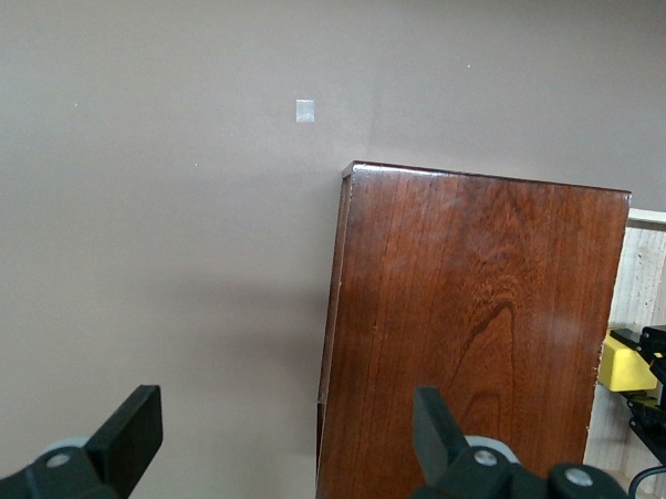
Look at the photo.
Q1. my fingertips and the yellow block at pixel (625, 372): how far apart? (in cm)
A1. 43.7

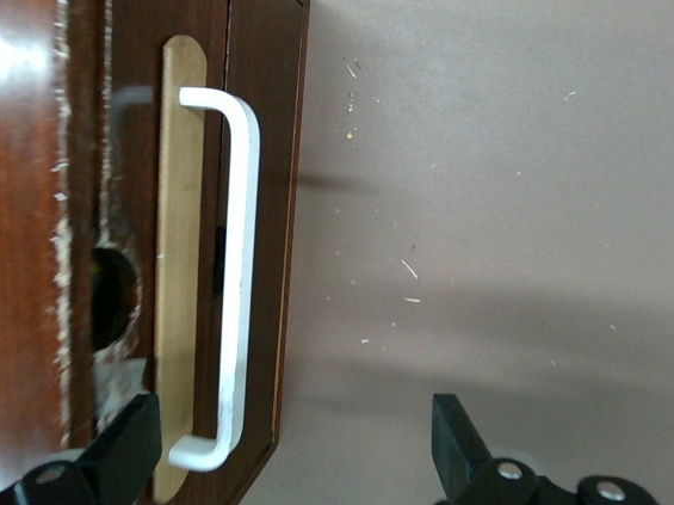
Q2. my fingertips and the handle at pixel (201, 455): how far apart? (in cm)
A2. 5.8

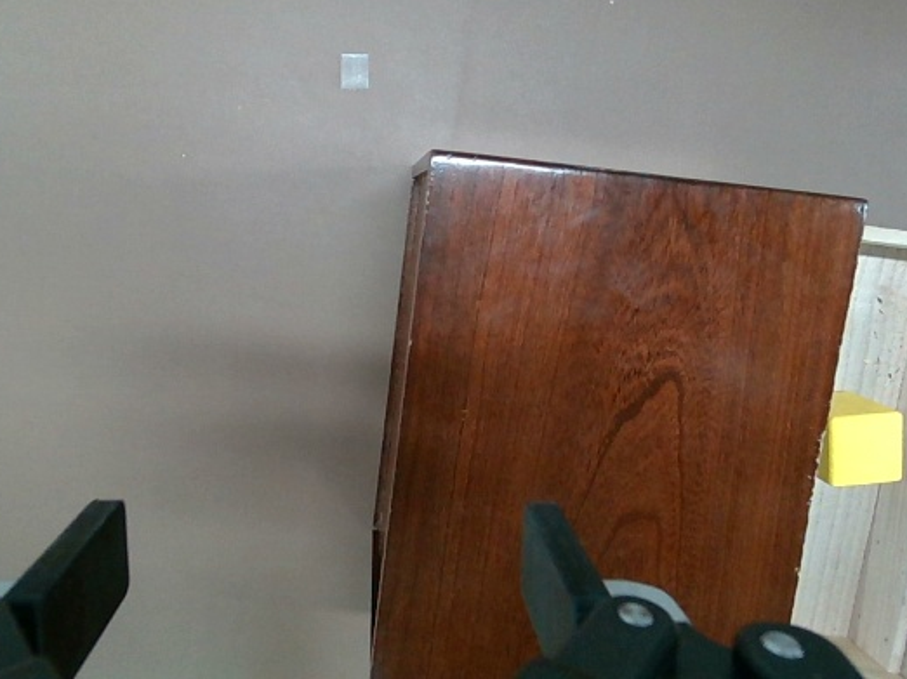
Q3. my fingertips and the yellow block at pixel (862, 445): how far apart? (in cm)
A3. 44.5

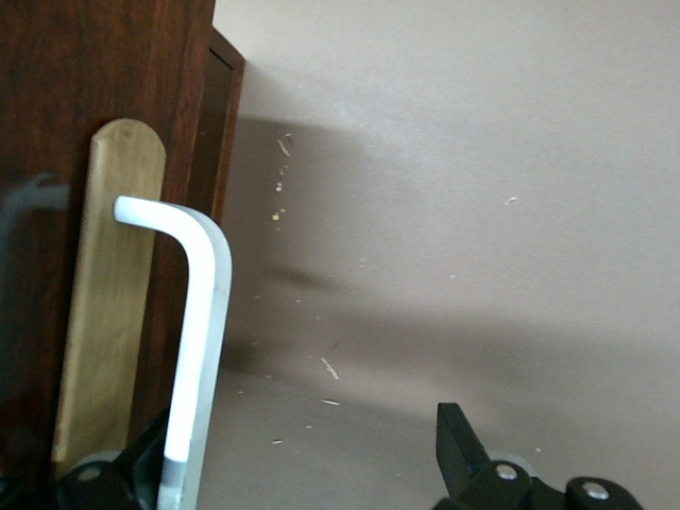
Q4. my fingertips and the handle at pixel (197, 233): how far apart? (in cm)
A4. 9.4

